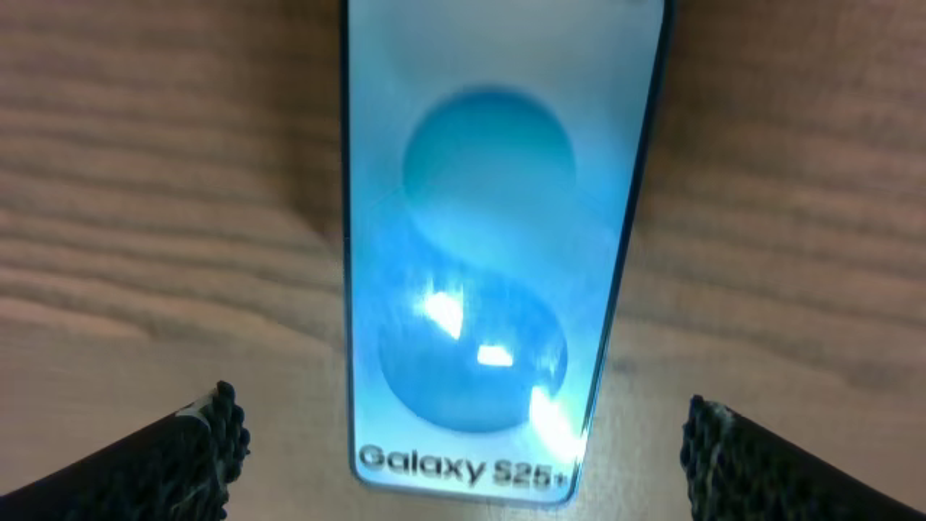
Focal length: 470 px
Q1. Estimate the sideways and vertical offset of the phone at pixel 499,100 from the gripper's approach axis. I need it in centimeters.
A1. Right by 0.8 cm, up by 5.8 cm

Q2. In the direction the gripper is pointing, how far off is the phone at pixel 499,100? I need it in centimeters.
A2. Roughly 4.5 cm

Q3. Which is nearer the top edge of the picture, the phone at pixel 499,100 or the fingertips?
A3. The phone at pixel 499,100

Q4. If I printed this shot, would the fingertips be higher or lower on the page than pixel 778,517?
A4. Higher

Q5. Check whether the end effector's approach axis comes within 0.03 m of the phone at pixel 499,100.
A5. No

